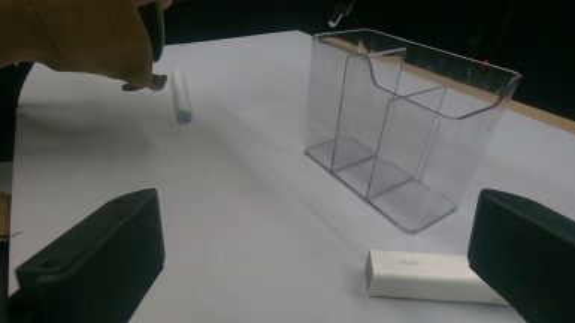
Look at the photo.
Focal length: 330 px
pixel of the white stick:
x=181, y=97
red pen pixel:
no red pen visible
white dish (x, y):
white dish not visible
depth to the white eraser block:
16.8 centimetres
